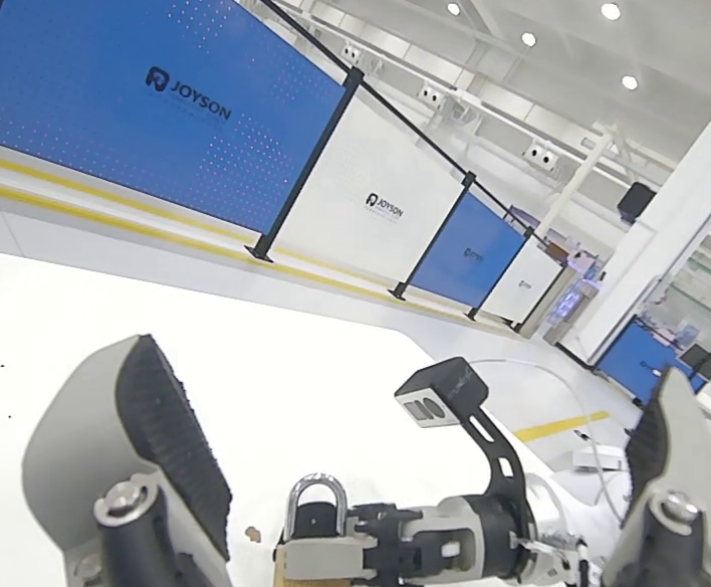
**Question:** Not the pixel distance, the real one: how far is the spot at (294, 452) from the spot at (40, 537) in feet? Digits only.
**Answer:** 0.7

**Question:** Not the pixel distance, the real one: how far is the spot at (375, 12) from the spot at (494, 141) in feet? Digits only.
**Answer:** 8.8

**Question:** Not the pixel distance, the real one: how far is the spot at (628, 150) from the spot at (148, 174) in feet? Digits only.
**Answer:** 20.0

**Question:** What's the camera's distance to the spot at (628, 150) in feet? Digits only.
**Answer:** 20.2

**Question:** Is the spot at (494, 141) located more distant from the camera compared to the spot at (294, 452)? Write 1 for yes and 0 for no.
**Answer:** 1

